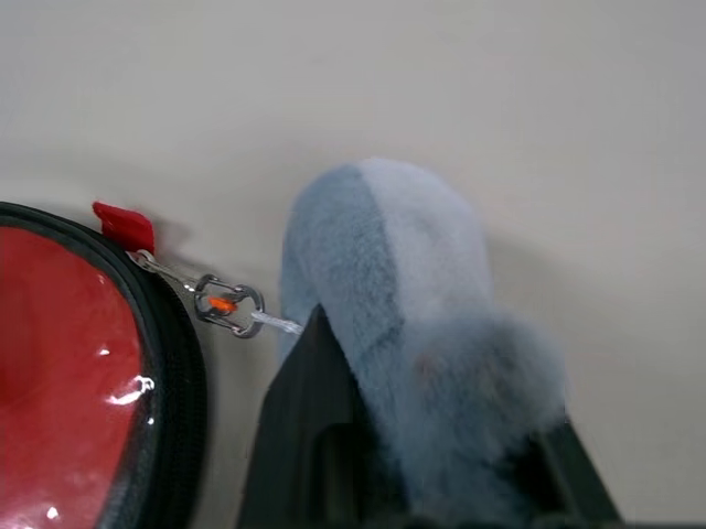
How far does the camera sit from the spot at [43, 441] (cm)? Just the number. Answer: 12.4
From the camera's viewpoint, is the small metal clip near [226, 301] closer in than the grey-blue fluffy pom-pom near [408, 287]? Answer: No
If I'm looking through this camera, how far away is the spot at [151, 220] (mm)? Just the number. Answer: 159
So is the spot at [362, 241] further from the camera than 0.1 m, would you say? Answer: No
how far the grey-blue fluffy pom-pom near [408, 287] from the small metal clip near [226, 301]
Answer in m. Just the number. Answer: 0.088
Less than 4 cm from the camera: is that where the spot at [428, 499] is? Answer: No
